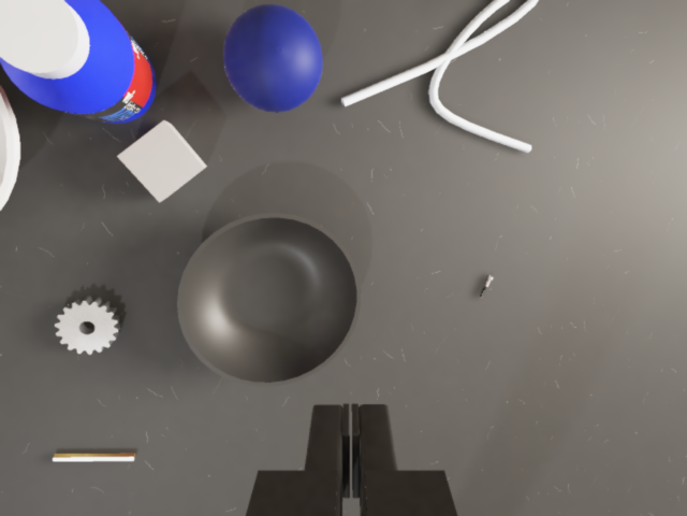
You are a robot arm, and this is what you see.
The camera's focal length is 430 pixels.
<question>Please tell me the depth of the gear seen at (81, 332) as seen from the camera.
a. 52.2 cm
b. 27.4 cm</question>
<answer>b. 27.4 cm</answer>
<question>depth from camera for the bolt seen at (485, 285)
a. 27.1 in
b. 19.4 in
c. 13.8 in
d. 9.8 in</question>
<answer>c. 13.8 in</answer>
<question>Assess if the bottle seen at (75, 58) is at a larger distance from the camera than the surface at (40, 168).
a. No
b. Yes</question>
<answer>a. No</answer>
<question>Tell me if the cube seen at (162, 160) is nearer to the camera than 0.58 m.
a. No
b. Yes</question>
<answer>b. Yes</answer>
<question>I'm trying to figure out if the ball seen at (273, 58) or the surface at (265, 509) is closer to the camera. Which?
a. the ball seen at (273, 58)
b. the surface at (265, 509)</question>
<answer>b. the surface at (265, 509)</answer>
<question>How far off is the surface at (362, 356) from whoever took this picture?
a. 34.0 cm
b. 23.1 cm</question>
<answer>a. 34.0 cm</answer>
